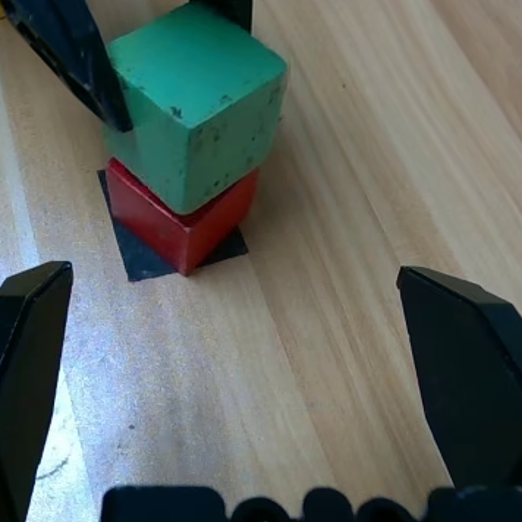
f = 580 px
The camera sees the green block at (203,84) at a depth of 16.3 centimetres.
The red block at (184,241) is at a depth of 20.3 centimetres.
The green block at (203,84) is approximately 5.9 centimetres in width.
